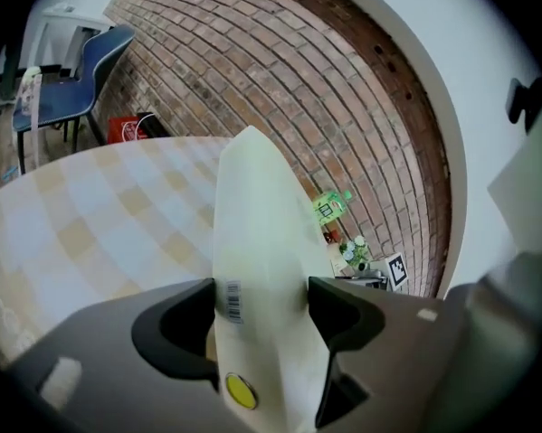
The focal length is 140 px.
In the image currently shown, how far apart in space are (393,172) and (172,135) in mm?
916

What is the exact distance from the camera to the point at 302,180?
48.6 centimetres

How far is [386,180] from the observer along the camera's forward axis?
42.9 cm

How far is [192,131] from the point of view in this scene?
0.45 metres

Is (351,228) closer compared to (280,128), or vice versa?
(280,128)

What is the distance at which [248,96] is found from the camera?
368 millimetres

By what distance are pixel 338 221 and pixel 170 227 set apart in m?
0.57

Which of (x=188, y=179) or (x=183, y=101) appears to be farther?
(x=183, y=101)

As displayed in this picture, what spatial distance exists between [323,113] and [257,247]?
48.9 centimetres

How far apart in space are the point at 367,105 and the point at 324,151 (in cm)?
22.8

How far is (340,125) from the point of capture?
0.37 metres

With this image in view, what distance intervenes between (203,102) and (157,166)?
1.434ft

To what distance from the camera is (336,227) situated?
558 millimetres

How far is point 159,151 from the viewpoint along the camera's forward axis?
165mm

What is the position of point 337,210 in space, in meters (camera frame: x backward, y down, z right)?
(-0.436, -0.021, 0.227)

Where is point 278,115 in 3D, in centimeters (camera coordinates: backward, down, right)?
(-39.0, -33.6, 2.5)

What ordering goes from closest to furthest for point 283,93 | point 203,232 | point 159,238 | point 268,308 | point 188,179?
point 268,308 < point 159,238 < point 203,232 < point 188,179 < point 283,93

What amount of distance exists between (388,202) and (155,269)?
71.3 centimetres

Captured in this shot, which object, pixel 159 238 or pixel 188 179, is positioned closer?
pixel 159 238

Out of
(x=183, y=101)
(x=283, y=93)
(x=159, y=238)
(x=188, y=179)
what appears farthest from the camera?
(x=183, y=101)

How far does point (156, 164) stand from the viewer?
0.15 metres

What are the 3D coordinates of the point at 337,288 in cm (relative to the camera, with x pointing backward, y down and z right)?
(-6.2, 3.8, 3.5)

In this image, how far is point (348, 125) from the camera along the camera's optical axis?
0.37m
